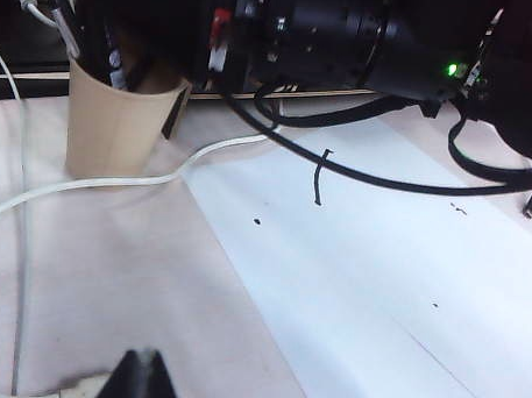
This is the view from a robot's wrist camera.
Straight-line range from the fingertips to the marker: 9.0 in.
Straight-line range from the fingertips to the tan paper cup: 9.3 in.
